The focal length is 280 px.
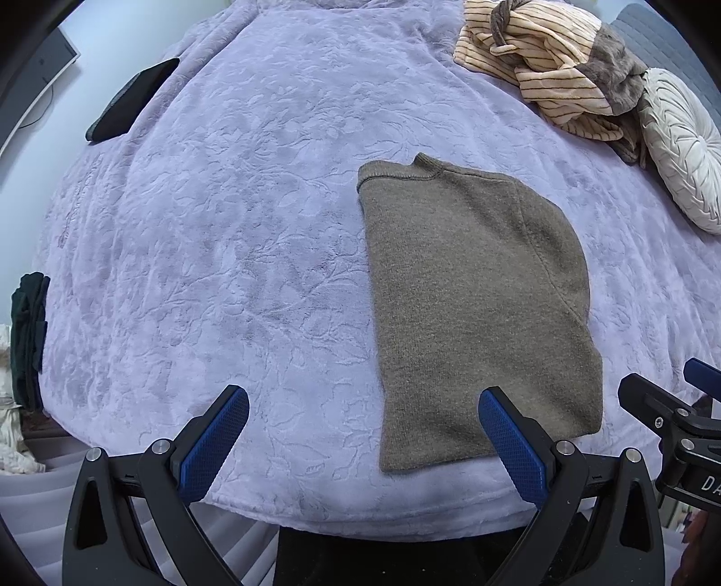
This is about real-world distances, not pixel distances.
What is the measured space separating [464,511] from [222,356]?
28.8 centimetres

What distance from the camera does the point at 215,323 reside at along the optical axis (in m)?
0.26

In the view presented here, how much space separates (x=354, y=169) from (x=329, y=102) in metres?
0.15

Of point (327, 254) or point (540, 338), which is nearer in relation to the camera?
point (540, 338)

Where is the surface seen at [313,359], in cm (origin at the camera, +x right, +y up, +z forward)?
(-4.3, -4.8, 24.3)

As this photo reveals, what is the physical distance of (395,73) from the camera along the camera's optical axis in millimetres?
346

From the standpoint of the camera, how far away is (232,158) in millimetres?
314

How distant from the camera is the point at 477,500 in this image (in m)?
0.20

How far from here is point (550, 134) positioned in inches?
12.29

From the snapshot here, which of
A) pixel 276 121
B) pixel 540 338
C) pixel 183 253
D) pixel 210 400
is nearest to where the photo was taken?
pixel 540 338

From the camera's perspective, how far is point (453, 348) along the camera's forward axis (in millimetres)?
192

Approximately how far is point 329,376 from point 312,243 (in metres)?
0.14

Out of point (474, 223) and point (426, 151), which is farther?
point (426, 151)

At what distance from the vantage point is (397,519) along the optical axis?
0.666ft

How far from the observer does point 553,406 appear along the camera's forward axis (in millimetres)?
189

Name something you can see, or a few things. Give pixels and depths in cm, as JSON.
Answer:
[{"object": "lavender bed cover", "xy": [216, 252], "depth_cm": 28.0}]

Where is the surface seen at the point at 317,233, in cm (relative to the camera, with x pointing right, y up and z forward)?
(-4.6, 7.6, 28.1)

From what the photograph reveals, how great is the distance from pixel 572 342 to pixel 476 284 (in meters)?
0.11
